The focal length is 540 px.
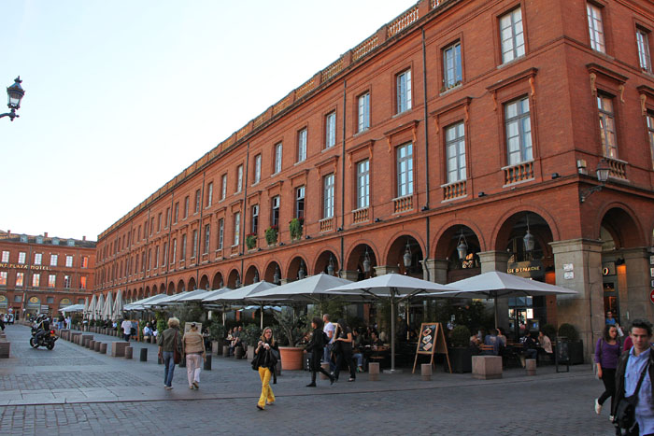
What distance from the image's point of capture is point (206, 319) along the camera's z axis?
26.8 metres

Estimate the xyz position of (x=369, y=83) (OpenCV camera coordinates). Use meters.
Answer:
(1.91, -6.04, 24.36)

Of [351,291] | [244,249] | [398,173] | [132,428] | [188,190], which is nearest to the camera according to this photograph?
[132,428]

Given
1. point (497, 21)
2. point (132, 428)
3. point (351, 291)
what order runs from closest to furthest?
point (132, 428)
point (351, 291)
point (497, 21)

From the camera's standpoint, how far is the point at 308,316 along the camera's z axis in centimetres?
1730

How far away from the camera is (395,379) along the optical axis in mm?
13141

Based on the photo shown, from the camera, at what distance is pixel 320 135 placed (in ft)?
89.8

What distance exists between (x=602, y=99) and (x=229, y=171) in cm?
2589

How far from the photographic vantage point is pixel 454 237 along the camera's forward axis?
21.9 meters

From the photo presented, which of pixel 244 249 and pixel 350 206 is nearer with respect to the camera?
pixel 350 206

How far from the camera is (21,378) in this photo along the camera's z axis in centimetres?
1240

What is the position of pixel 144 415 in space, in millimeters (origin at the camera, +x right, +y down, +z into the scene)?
(-2705, 2933, 8039)

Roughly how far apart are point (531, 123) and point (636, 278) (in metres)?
5.66

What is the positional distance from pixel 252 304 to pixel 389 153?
8902mm

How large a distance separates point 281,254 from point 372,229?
26.9 feet

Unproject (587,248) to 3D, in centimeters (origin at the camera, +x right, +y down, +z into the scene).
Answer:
(716, 85, 1494)

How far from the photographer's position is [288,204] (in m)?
29.4

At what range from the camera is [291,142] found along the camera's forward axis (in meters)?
30.2

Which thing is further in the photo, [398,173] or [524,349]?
[398,173]

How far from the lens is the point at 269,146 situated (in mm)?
32594

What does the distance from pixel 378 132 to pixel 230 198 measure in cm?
1647

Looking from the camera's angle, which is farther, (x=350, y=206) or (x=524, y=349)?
(x=350, y=206)

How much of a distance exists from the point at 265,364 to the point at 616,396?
229 inches
